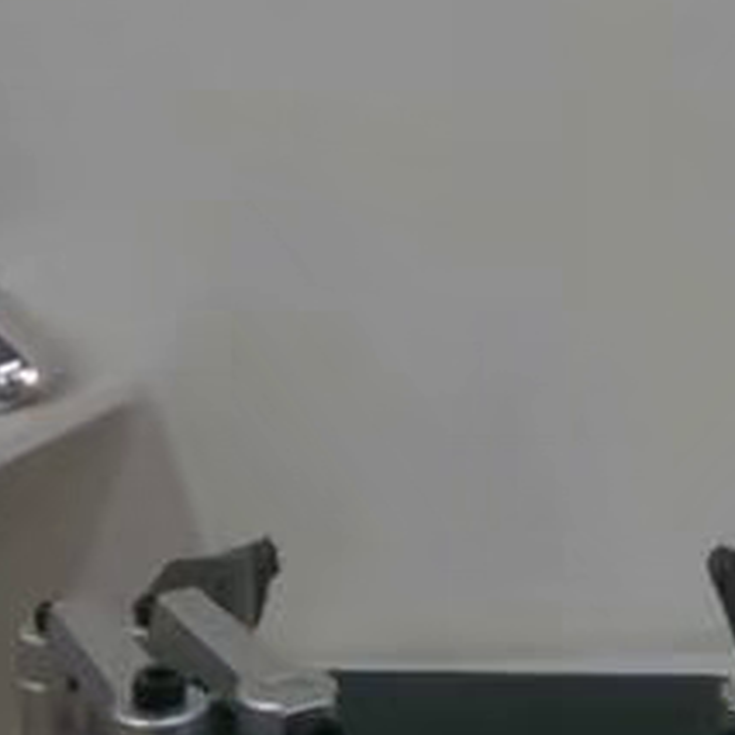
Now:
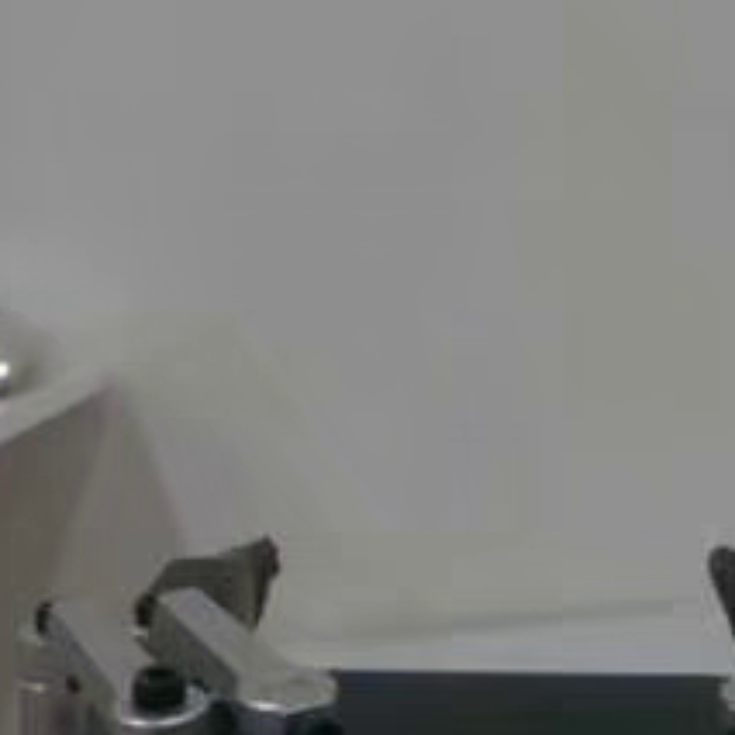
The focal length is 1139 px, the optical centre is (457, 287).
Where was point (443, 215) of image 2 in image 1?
[483, 239]
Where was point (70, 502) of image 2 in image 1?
[93, 512]
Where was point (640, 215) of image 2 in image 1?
[685, 248]
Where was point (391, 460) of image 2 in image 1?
[420, 486]
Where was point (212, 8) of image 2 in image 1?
[258, 20]
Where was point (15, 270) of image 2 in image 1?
[48, 276]
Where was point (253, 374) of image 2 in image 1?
[283, 392]
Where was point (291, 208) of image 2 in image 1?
[329, 226]
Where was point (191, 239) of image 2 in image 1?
[227, 253]
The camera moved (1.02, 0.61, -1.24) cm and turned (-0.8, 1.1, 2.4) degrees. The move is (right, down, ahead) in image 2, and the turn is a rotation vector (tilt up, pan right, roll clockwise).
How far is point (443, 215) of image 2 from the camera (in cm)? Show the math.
Match in image 1: (483, 239)
Lens distortion: small
With the camera's turn undone = (483, 239) rotated by (0.8, -1.1, -2.4) degrees = (459, 222)
Disparity in x = 459 − 443 = 16 px
Pixels from centre = 459 − 457 = 2 px
Depth = (focal length × move right − pixels from centre × move ahead) ÷ disparity = (1139 × 1.02 − 2 × (-1.24)) ÷ 16 = (1161.78 − (-2.48)) ÷ 16 = 1164.26 ÷ 16 = 72.8 cm
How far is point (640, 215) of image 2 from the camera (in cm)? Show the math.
Match in image 1: (685, 248)
Lens distortion: small
With the camera's turn undone = (685, 248) rotated by (0.8, -1.1, -2.4) degrees = (660, 223)
Disparity in x = 660 − 640 = 20 px
Pixels from centre = 660 − 457 = 203 px
Depth = (focal length × move right − pixels from centre × move ahead) ÷ disparity = (1139 × 1.02 − 203 × (-1.24)) ÷ 20 = (1161.78 − (-251.72)) ÷ 20 = 1413.5 ÷ 20 = 70.7 cm
